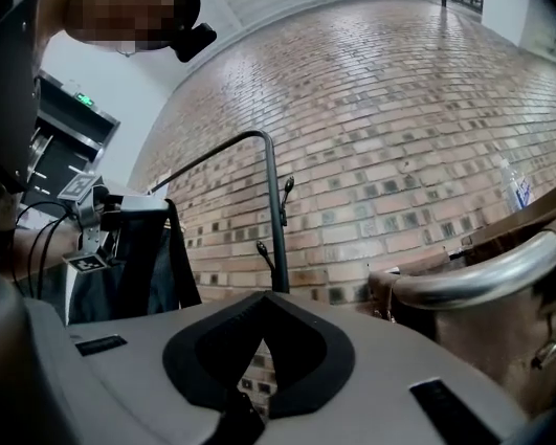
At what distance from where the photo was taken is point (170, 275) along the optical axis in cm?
65.9

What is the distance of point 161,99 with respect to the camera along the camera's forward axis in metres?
2.37

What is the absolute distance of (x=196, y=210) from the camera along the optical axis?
0.83 m

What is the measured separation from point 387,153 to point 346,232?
0.35m

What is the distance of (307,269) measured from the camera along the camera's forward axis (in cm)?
52.1

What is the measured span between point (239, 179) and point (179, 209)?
0.49 m

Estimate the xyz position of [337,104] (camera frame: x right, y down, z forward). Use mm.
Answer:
(305, -578, 642)

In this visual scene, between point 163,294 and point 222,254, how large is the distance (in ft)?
1.17

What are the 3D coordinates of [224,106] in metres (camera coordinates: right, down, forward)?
(-0.437, -0.968, 1.078)

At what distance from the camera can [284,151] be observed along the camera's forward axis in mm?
690

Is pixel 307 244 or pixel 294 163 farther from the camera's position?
pixel 294 163

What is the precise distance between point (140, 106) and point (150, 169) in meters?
2.20

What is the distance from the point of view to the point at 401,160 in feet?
1.55

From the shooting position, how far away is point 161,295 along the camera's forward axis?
60.5 cm

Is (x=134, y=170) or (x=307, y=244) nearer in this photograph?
(x=307, y=244)

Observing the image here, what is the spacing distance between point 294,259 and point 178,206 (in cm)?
83.9

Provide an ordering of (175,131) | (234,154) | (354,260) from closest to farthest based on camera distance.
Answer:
(354,260) → (234,154) → (175,131)

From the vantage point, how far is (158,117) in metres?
2.18

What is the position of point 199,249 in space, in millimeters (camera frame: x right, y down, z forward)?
(-395, 142, 743)

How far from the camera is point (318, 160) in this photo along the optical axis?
0.61 meters

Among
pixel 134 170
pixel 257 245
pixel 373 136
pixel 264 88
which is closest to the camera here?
pixel 257 245

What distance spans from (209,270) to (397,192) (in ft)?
2.67

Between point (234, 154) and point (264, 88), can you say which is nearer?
point (234, 154)
